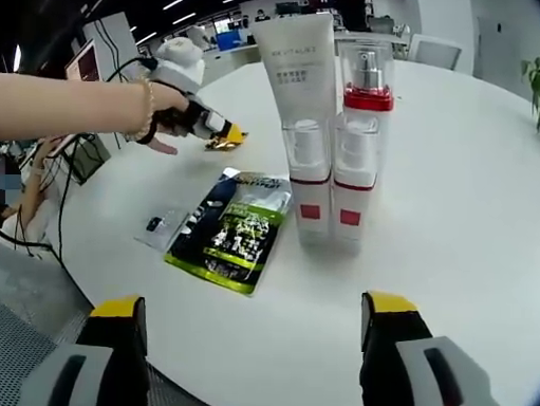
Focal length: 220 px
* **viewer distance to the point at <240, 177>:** 30 cm.
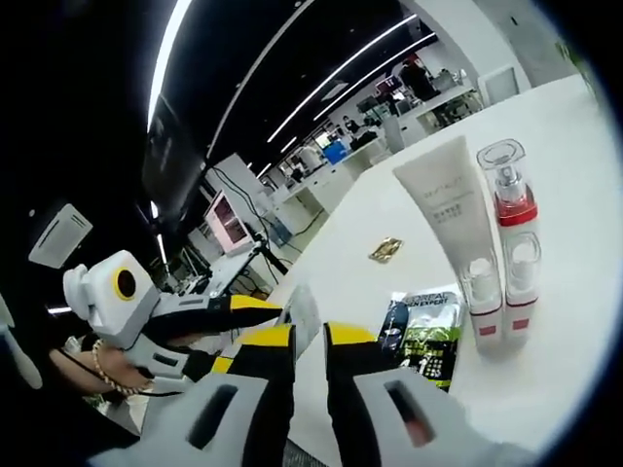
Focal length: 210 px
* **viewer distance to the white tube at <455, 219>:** 12 cm.
